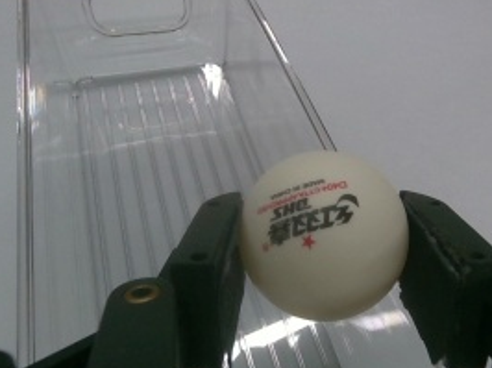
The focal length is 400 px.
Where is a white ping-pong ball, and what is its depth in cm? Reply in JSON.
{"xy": [322, 222], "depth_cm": 7.0}
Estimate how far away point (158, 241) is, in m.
0.193
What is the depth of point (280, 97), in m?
0.260
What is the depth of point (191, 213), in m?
0.204
